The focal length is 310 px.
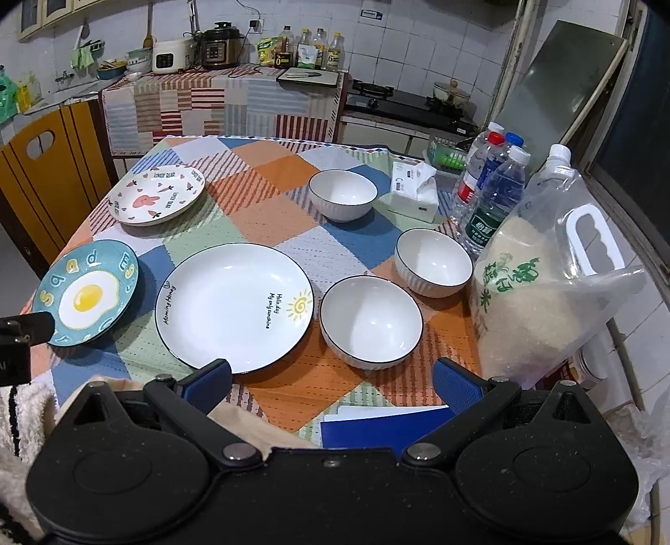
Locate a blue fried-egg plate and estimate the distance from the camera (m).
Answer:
[85, 297], 0.360 m

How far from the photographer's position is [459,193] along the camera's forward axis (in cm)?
55.3

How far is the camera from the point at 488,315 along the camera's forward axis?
0.344m

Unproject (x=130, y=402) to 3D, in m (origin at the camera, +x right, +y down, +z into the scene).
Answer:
(-0.061, 0.034, 0.077)

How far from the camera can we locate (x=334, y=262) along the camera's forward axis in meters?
0.476

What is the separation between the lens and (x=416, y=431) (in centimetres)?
31.4

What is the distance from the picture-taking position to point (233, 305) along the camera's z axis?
1.290ft

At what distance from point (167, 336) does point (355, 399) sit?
23.0cm

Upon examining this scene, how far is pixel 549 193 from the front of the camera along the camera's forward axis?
0.987ft

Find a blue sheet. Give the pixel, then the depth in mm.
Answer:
(385,424), 318 mm

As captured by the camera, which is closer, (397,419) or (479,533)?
(479,533)

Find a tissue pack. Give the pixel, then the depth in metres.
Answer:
(413, 191), 0.552 metres

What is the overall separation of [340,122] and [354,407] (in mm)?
1381

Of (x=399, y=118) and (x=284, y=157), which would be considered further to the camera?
(x=399, y=118)

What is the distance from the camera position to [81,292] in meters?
0.364

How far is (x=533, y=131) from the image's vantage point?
0.796m

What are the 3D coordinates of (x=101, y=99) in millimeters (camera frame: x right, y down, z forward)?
(-1280, -1071, 1139)

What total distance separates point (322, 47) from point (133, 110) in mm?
1087

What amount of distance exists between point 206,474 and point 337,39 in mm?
1902

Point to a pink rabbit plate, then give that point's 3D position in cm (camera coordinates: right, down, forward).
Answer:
(156, 195), at (-34.2, -18.7, 52.7)

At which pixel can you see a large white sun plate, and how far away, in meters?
[235, 305], 0.394 meters
